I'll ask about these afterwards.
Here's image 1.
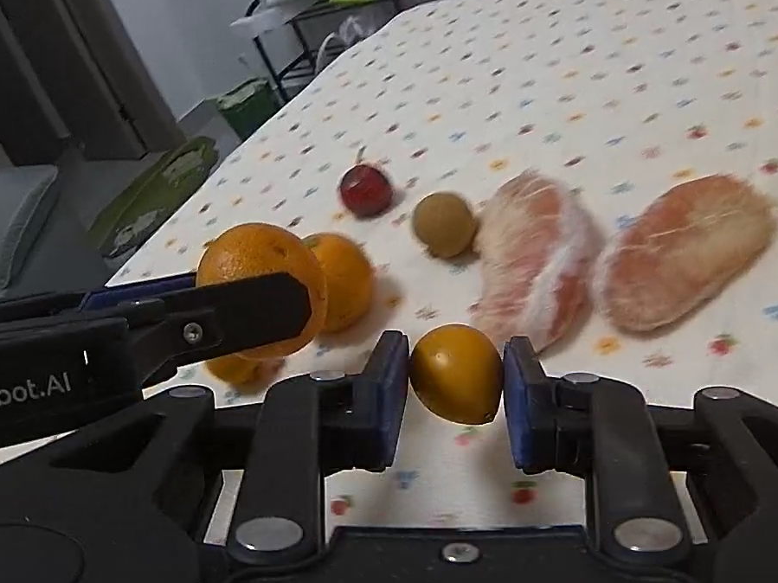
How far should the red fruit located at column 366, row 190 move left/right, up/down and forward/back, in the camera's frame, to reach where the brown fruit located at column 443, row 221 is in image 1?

Right by 3.7 cm, then down by 1.3 cm, then back by 4.8 cm.

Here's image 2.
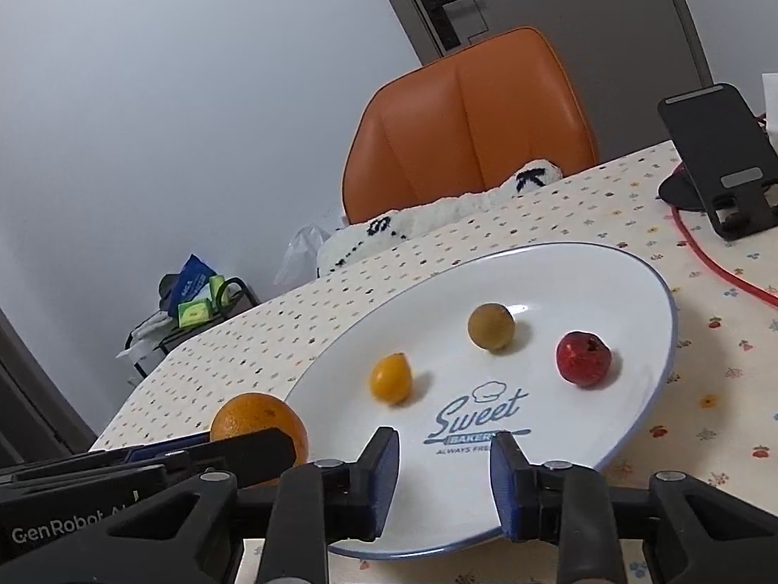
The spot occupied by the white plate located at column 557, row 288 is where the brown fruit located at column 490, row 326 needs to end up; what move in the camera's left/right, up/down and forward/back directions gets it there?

Right by 3.7 cm, then up by 2.1 cm, then forward by 0.4 cm.

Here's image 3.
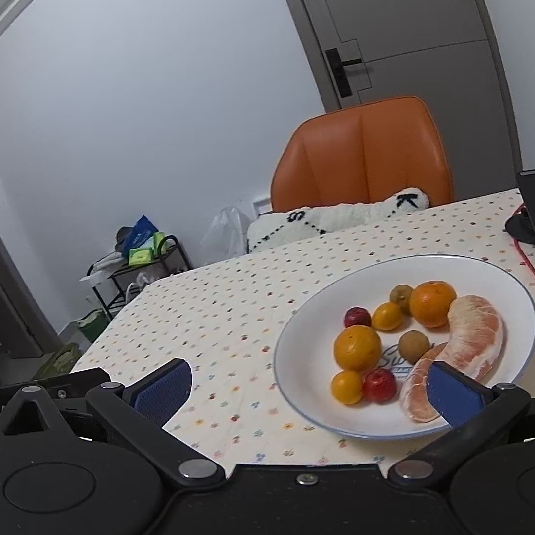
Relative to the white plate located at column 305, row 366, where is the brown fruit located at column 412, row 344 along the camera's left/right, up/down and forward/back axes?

Right by 8.1 cm, then up by 2.2 cm, then back by 2.7 cm.

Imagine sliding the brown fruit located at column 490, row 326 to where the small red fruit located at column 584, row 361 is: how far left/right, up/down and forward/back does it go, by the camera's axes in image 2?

Right by 3.6 cm, then down by 1.5 cm, then back by 5.6 cm.

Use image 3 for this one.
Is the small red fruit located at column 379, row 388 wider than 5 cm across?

No.

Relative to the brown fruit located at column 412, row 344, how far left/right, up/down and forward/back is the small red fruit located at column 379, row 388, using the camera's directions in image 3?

Left by 2.9 cm, then down by 2.7 cm, then back by 2.1 cm.

